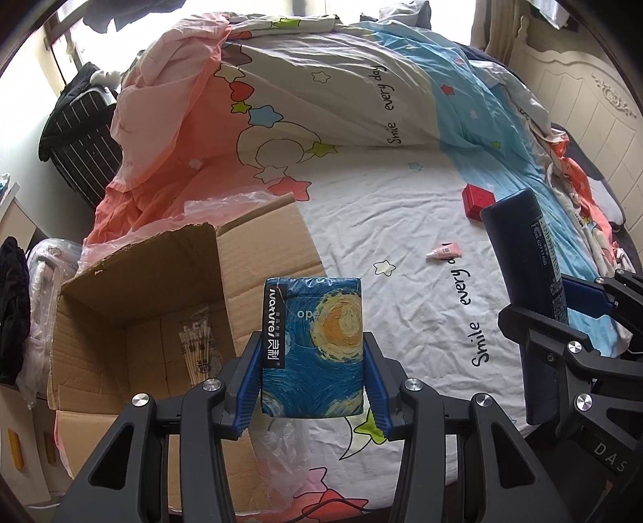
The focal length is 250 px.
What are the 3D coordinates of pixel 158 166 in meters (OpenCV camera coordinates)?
(-0.307, -0.216, 0.389)

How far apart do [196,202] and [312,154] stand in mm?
277

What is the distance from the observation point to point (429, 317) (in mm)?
323

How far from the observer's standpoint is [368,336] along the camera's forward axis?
11.1cm

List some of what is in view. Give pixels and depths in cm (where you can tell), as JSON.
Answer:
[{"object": "blue starry-night tissue pack", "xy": [313, 342], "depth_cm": 10.1}, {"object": "open cardboard box", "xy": [136, 298], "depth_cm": 27.3}, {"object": "white headboard", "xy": [582, 92]}, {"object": "dark striped bag", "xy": [80, 136]}, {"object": "bed sheet", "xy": [401, 249], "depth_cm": 37.9}, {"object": "rumpled quilt", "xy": [321, 92], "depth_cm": 39.3}]

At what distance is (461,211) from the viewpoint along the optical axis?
1.362 ft

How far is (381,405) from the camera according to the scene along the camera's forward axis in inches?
2.94

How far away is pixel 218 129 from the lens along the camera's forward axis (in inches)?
16.34

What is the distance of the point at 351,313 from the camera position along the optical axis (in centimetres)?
10.6

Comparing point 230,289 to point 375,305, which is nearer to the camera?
point 230,289

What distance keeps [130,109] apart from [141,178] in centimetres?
15.5

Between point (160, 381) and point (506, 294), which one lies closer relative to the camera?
point (160, 381)

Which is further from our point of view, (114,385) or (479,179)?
(479,179)

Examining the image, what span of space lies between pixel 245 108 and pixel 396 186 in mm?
339

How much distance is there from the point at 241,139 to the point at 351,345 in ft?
1.669

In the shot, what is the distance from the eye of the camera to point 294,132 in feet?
1.514

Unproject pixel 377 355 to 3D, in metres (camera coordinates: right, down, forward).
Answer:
(0.027, 0.033, 0.097)

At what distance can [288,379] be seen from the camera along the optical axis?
3.80 inches
